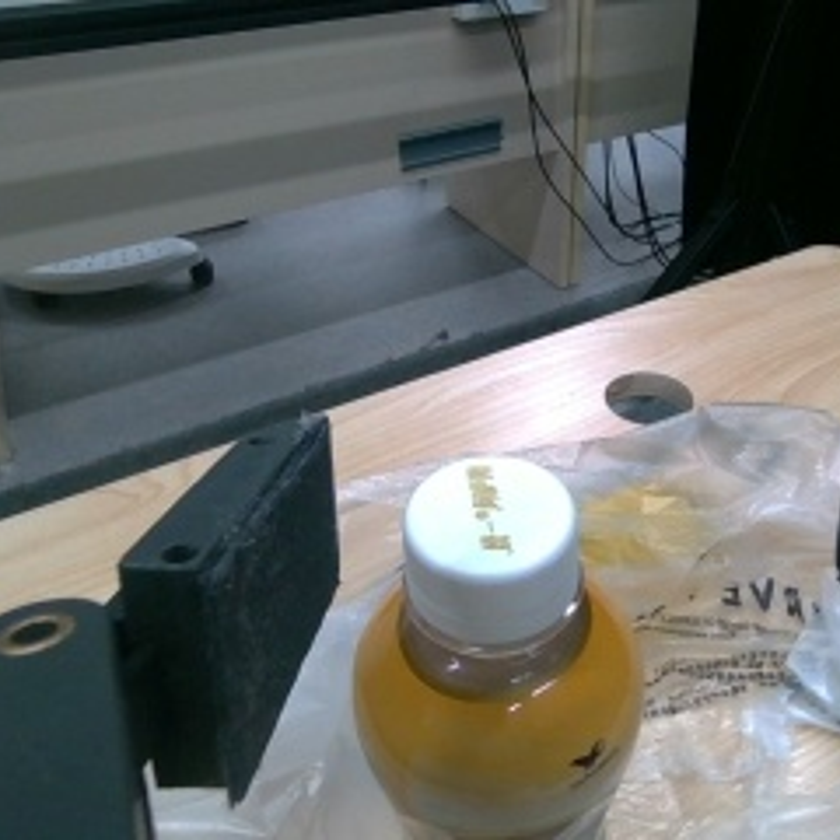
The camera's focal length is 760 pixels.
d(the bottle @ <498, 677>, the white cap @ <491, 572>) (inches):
0.9
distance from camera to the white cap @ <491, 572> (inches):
4.6
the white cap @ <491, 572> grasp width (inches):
1.1
